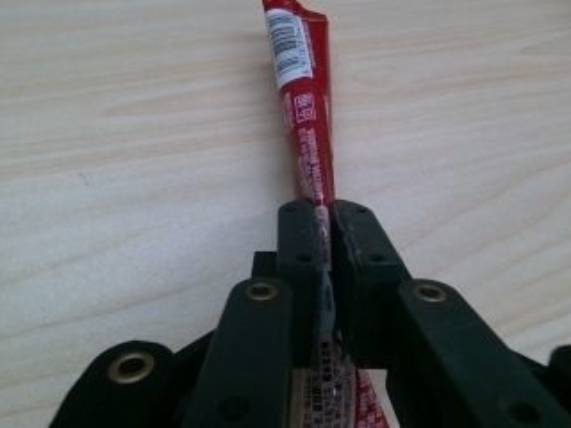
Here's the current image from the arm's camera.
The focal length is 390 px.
In this image, is the spot at x=557, y=41 over 0.1 m away from the camera? Yes or no? Answer: yes
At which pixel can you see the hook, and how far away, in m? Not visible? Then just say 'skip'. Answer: skip
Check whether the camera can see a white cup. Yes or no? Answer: no
Find a red sachet stick and give the pixel. Not visible? Then just say 'skip'. Answer: x=307, y=107
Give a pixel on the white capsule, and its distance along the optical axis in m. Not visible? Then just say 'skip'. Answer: skip
